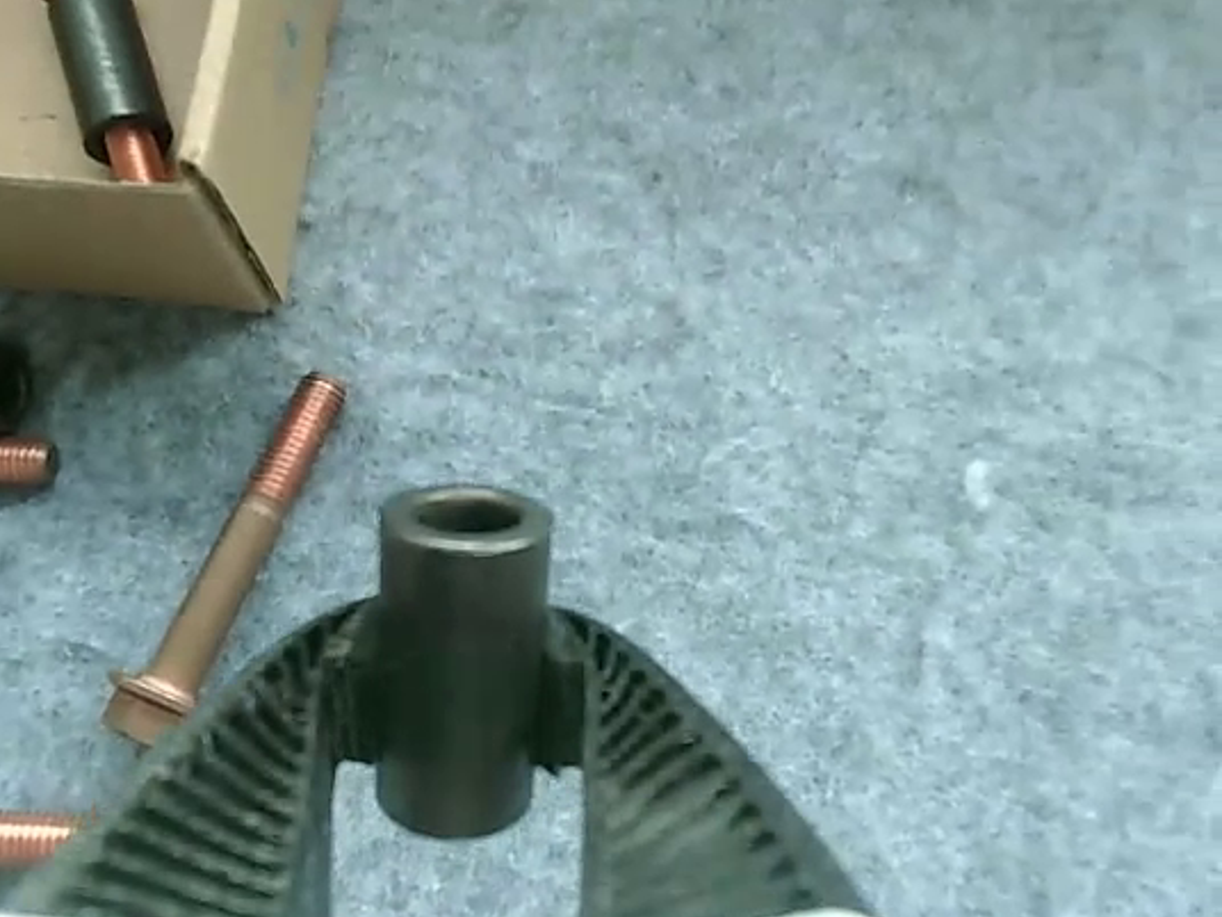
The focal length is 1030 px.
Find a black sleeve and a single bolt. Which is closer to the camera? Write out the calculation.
Black sleeve: pixel (459, 674), depth ≈ 10.8 cm
Single bolt: pixel (231, 557), depth ≈ 18.9 cm
Comparison: 10.8 < 18.9
Answer: black sleeve
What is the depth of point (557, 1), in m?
0.234
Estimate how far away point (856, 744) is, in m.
0.185
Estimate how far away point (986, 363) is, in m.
0.205
